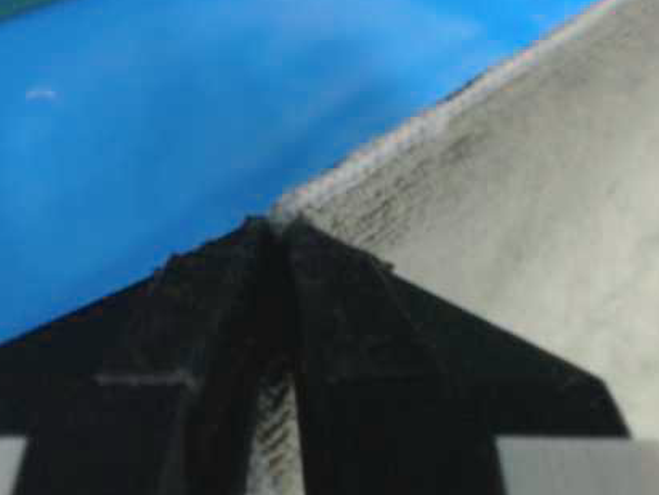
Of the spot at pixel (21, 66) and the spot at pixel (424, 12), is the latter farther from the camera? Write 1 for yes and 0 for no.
1
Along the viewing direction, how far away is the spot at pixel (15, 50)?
488mm
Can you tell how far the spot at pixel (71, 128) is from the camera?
488mm
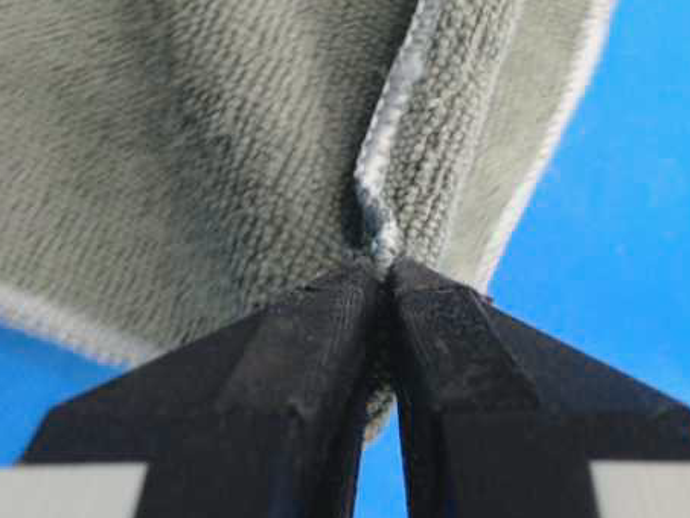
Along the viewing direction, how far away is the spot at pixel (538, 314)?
245mm
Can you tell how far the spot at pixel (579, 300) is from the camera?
248mm
